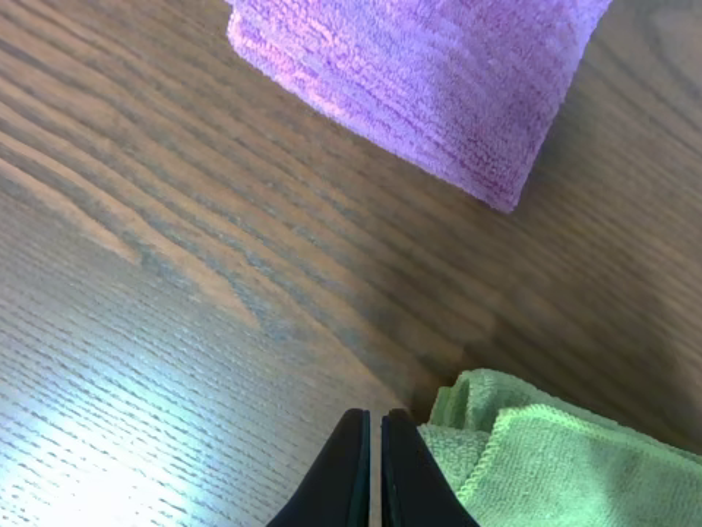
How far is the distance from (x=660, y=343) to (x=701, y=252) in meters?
0.054

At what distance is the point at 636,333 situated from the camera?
22.9 cm

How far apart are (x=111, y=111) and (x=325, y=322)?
0.435 ft

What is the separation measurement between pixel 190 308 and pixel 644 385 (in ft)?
0.716

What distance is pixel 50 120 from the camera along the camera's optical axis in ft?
0.689

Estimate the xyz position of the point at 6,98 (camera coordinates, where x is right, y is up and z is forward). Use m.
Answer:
(-0.148, 0.071, 0.209)

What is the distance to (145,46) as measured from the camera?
0.218 metres

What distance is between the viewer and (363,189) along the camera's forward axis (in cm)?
22.2

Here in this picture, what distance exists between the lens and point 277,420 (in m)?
0.207

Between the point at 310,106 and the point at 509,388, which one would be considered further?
the point at 310,106

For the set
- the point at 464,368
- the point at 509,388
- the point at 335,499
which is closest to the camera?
the point at 335,499

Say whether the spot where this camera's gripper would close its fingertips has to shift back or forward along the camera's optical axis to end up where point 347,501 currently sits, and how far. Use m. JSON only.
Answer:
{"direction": "back", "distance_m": 0.032}

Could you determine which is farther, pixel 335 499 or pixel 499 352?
pixel 499 352

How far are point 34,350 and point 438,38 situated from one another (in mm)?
208

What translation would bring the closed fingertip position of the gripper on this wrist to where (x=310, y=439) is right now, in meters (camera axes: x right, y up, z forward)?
(-0.021, -0.043, 0.112)

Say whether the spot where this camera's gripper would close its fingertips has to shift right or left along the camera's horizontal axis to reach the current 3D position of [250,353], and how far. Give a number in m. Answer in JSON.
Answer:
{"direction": "left", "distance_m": 0.047}

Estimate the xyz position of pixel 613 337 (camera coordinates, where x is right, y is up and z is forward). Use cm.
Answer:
(12.9, -3.6, 22.7)

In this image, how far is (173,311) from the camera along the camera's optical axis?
8.14 inches

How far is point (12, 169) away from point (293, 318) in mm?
134

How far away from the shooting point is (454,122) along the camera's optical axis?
0.191 m

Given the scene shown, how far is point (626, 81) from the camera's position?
243 millimetres

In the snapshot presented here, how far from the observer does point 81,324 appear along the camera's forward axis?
0.202m

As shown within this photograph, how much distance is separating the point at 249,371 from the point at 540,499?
0.128 m

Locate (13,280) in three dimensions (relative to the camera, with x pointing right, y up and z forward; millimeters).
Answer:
(-139, -7, 201)

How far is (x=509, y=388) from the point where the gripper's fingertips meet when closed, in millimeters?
118

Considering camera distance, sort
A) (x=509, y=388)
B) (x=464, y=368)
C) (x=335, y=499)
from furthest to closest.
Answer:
(x=464, y=368), (x=509, y=388), (x=335, y=499)

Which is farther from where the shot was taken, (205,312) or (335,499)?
(205,312)
